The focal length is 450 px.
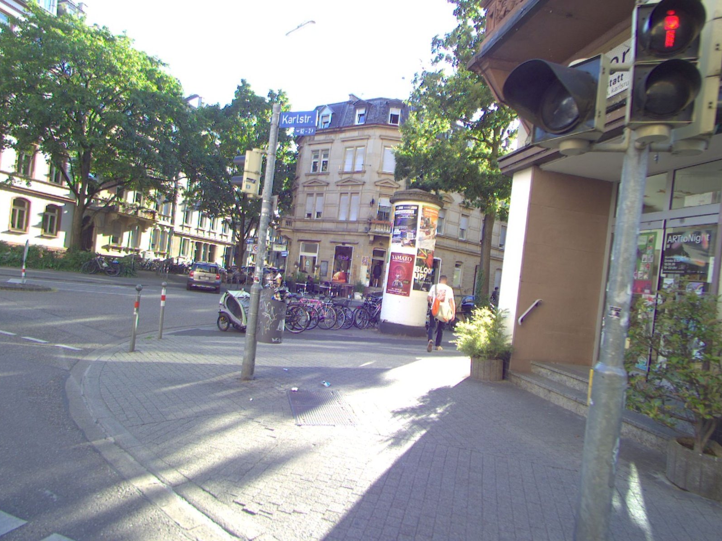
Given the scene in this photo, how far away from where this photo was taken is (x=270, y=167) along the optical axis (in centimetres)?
580

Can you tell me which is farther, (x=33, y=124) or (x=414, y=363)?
(x=33, y=124)

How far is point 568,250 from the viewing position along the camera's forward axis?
6892 mm

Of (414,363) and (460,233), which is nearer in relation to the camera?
(414,363)

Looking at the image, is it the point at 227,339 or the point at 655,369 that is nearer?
the point at 655,369

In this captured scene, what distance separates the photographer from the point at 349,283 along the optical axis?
33245 mm

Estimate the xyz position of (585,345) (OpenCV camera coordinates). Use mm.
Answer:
(3452, 1107, 6975)

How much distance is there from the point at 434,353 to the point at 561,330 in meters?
3.39

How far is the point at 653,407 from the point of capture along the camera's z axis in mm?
3664

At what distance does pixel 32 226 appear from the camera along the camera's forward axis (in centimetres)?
3177

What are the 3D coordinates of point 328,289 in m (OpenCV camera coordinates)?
(-2.25, 1.24, 30.31)

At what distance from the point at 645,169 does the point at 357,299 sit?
2989 centimetres

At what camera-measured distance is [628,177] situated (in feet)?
7.82

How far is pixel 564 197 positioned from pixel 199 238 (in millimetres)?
48910

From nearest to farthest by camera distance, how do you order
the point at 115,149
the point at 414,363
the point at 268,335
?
the point at 268,335 < the point at 414,363 < the point at 115,149

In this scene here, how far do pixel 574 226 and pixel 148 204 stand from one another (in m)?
36.0

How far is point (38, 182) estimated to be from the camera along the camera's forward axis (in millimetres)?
31851

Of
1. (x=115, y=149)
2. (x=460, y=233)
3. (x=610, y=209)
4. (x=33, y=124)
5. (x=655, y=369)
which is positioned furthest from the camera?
(x=460, y=233)

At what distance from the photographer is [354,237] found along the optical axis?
109ft

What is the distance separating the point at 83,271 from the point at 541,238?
79.6ft

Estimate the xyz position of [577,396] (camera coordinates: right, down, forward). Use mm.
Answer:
(2630, 1476, 5506)

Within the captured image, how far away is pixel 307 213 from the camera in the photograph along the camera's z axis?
36325 mm

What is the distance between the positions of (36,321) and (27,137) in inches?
646
